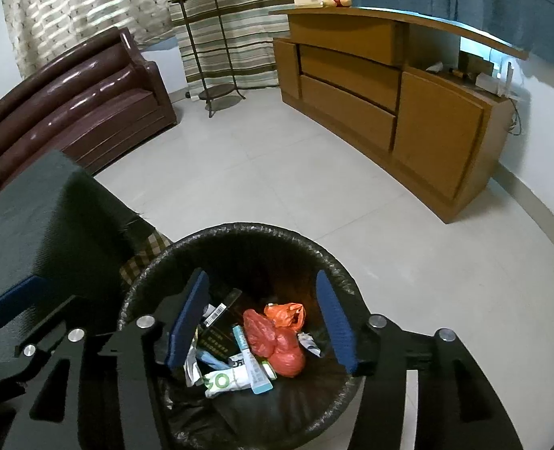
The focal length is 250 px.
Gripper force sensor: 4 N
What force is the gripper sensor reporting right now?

4 N

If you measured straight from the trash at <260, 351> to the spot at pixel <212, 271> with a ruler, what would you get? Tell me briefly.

Looks like 4.4 inches.

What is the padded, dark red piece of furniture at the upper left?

Sofa

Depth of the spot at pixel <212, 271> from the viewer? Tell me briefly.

Maybe 11.3 inches.

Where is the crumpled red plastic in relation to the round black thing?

Inside it

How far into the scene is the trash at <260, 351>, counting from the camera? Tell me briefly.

Approximately 10.3 inches.

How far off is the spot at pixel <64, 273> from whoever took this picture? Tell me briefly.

Approximately 7.0 inches.

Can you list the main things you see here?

I see a black bin with trash in it, a dark red sofa, a wooden counter, a thin metal stand, striped fabric and a pale floor.

